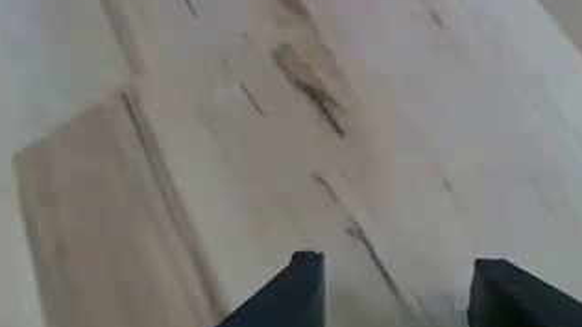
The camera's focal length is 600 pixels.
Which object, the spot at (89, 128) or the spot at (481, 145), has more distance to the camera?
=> The spot at (89, 128)
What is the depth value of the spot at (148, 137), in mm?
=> 151mm
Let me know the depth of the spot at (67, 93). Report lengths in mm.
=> 168mm
